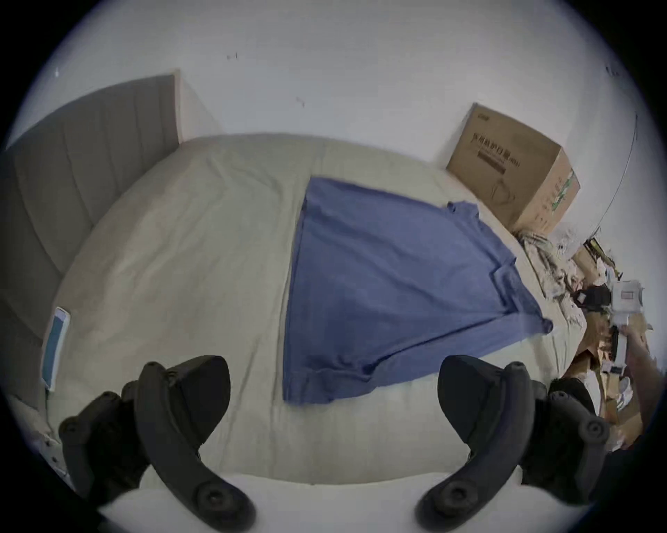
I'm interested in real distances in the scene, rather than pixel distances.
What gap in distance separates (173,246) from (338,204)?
0.330 metres

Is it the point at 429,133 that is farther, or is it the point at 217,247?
the point at 429,133

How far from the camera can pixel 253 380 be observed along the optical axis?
175 mm

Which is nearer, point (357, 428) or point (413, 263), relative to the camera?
point (357, 428)

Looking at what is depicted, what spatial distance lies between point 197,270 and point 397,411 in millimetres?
318

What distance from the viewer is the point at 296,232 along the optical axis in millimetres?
329

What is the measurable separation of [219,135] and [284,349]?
3.146ft

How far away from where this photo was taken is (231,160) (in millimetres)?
484

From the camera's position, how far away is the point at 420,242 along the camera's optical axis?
389mm

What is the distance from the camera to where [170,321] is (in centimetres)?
18.6

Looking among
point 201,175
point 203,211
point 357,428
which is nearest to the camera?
point 357,428

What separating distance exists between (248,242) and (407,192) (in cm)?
48.2

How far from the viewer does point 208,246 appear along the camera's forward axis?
0.273 metres

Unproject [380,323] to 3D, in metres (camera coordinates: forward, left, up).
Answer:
(0.250, -0.062, -0.075)

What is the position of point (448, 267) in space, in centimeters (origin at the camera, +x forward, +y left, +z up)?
(35.9, -23.3, 0.0)

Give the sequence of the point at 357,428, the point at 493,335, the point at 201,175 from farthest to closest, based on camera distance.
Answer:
the point at 201,175, the point at 493,335, the point at 357,428

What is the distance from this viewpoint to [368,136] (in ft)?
2.746

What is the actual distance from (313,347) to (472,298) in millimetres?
307

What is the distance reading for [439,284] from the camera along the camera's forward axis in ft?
1.051

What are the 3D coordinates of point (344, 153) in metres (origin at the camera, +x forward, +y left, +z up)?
(0.671, -0.040, 0.434)

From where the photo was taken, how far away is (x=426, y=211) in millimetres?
490

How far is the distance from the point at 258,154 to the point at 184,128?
0.560 meters

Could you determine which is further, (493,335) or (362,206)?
(362,206)
